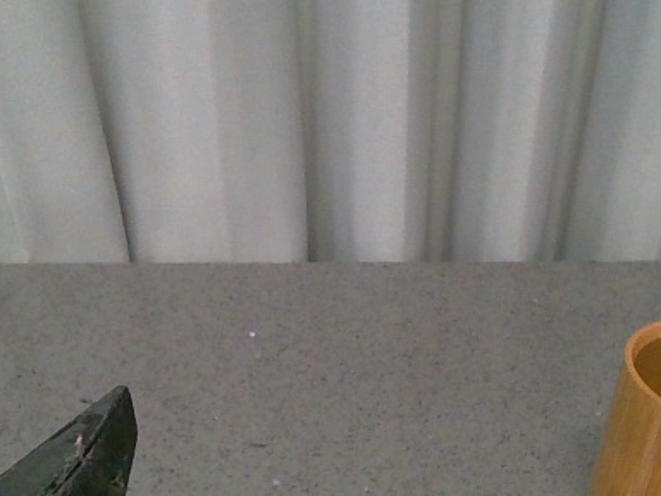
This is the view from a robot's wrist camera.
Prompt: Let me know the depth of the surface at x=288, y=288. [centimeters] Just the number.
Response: 61.8

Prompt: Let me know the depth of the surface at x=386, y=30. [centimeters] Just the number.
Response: 55.4

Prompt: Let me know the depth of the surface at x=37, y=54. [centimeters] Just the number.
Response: 54.7

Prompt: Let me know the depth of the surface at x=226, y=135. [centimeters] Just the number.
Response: 58.4

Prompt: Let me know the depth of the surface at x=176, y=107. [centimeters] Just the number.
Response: 58.5

